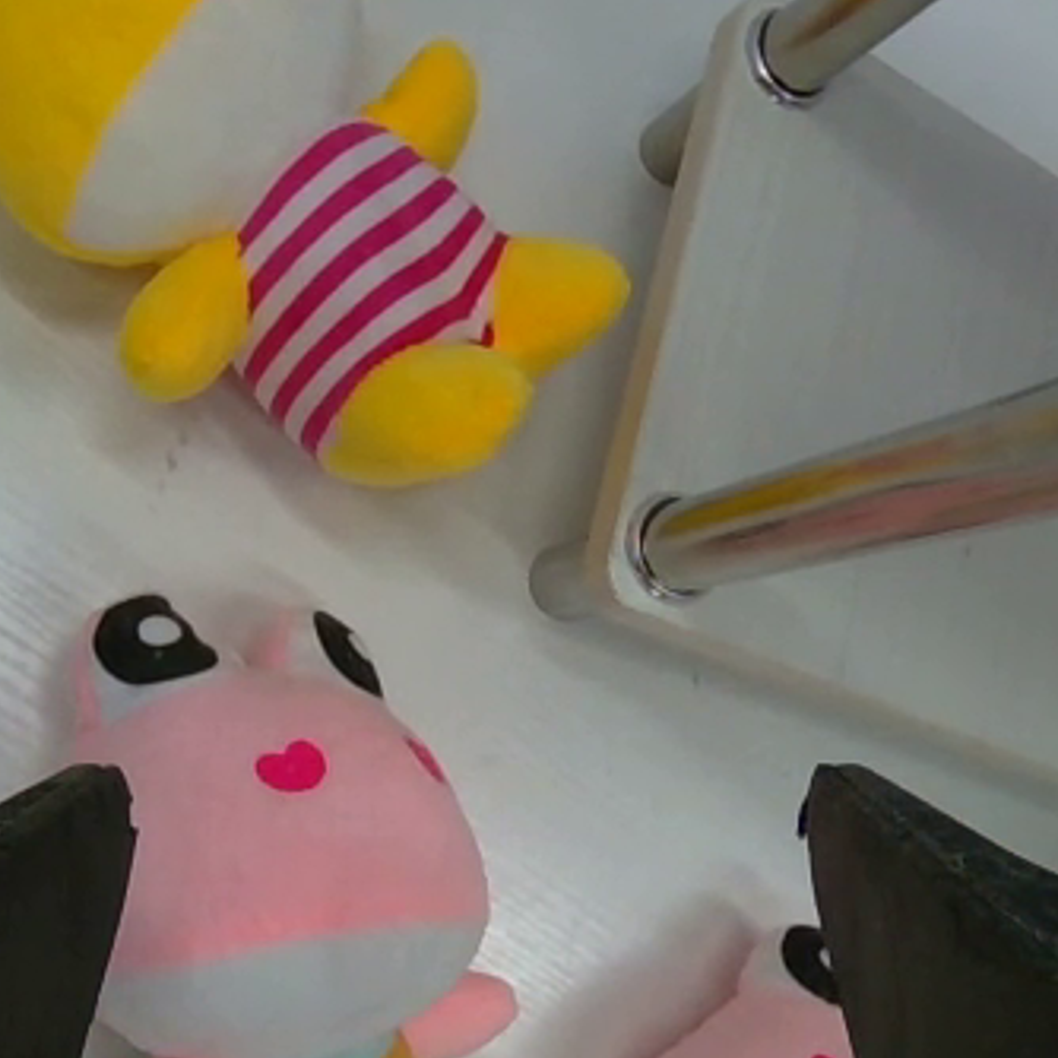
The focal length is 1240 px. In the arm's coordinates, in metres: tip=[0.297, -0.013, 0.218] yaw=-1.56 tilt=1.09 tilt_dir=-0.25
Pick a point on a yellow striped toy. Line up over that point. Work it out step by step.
Yellow striped toy: pixel (175, 99)
Going straight down, the gripper lands at: (225, 806)
Gap right in the image ≈ -0.015 m
Gap up in the image ≈ 0.159 m
Image right, in the arm's axes = (cos(yaw), sin(yaw)) = (cos(-1.56), sin(-1.56)) = (0.011, -1.000)
Image up, in the arm's axes = (-sin(yaw), cos(yaw)) = (1.000, 0.011)
Move = gap right × image right + gap up × image up = -0.015 × (0.011, -1.000) + 0.159 × (1.000, 0.011) = (0.159, 0.017) m
New position = tip + move = (0.297, -0.013) + (0.159, 0.017) = (0.456, 0.004) m
Length of the move = √(0.159² + 0.017²) = 0.160 m
Lined up to begin with (within 0.02 m)? 0.160 ≥ 0.02, so no
